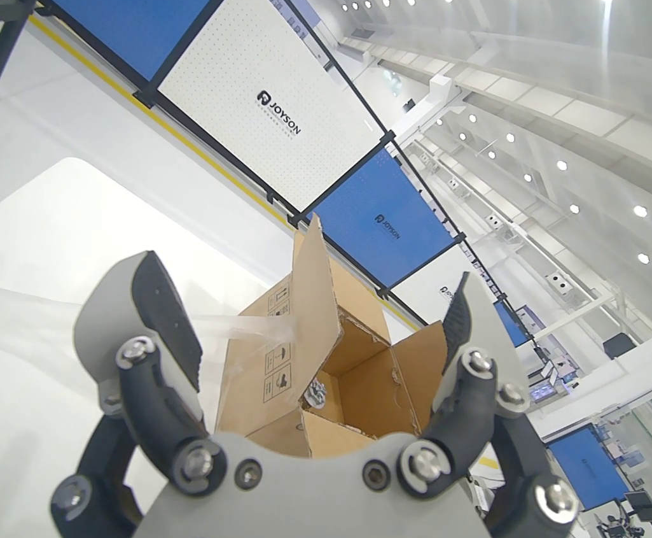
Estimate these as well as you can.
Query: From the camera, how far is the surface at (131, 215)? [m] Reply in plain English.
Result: The surface at (131, 215) has a depth from the camera of 0.51 m.
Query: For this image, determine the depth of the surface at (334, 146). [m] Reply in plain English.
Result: From the viewpoint of this photo, the surface at (334, 146) is 2.45 m away.
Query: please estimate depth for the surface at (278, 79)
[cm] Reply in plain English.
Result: From the lens, the surface at (278, 79) is about 207 cm away.
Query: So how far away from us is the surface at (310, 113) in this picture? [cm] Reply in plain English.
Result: The depth of the surface at (310, 113) is 225 cm.
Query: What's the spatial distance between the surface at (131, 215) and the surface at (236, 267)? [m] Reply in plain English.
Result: The real-world distance between the surface at (131, 215) and the surface at (236, 267) is approximately 0.23 m.
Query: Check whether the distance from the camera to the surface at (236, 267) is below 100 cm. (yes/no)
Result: Yes
